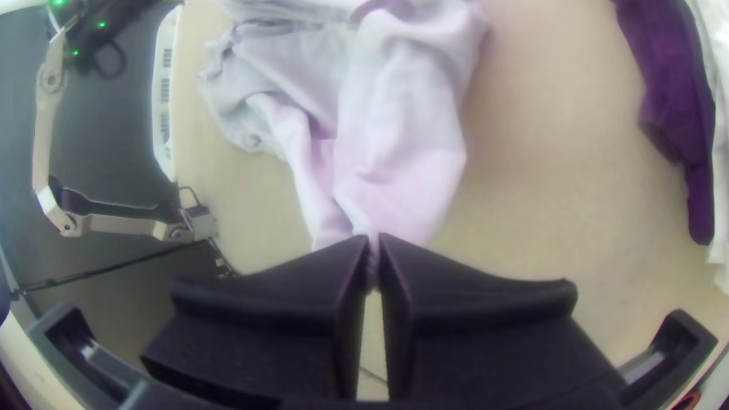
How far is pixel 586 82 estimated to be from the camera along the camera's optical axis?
0.143 metres

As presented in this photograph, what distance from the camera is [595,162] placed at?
0.156 meters

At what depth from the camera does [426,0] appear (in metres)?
0.148

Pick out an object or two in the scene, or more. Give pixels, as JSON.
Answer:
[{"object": "t-shirt", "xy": [400, 143]}]

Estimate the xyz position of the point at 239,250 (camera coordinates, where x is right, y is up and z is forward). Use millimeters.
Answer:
(-258, -99, 539)

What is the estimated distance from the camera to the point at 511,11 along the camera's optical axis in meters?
0.157

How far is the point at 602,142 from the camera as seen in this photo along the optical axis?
148mm

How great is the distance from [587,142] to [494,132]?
0.255ft

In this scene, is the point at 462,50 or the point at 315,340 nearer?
the point at 315,340

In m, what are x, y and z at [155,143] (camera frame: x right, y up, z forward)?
(-0.894, 0.223, 0.929)

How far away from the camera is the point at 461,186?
0.229 metres

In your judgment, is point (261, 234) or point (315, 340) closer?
point (315, 340)

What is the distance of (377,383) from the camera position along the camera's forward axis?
0.388 meters

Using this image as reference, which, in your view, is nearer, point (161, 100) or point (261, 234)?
point (261, 234)

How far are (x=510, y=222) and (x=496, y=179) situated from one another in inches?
1.51

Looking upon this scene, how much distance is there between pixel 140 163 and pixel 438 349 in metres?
1.419

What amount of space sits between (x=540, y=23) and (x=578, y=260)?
0.193 metres

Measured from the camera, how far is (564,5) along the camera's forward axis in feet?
0.424
